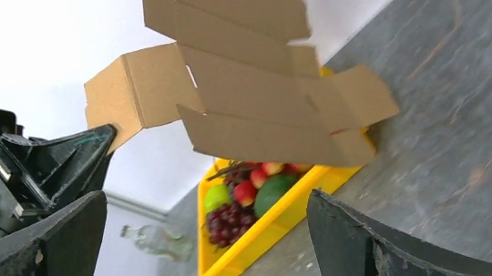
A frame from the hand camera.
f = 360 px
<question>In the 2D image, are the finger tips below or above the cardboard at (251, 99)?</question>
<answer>below</answer>
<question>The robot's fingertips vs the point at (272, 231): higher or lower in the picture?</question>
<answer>higher</answer>
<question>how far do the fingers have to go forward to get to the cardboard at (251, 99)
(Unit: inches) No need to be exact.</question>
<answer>7 in</answer>
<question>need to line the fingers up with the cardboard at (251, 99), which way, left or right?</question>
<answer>right</answer>
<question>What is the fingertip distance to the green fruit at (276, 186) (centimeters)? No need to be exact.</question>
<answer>38 cm</answer>
